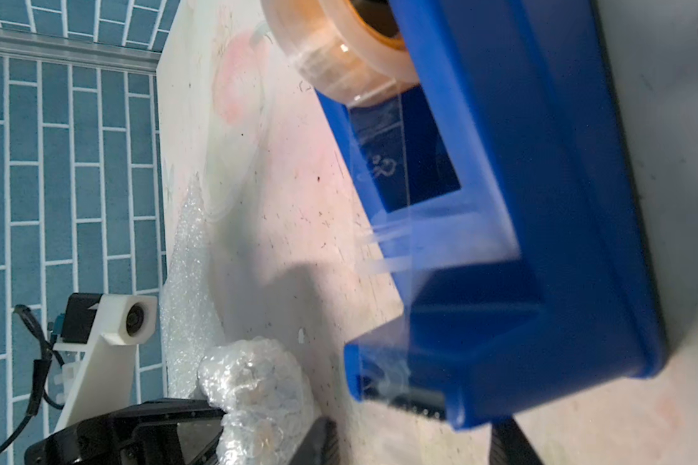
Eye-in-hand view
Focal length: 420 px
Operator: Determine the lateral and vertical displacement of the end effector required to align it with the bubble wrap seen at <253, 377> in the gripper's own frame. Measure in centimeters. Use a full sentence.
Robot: The in-plane displacement from the gripper axis to the bubble wrap seen at <253, 377> amounts to 8.4 cm left and 10.9 cm down.
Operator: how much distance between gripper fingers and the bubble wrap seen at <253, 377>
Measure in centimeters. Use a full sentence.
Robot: The gap from the gripper tips to the bubble wrap seen at <253, 377> is around 17.3 cm.
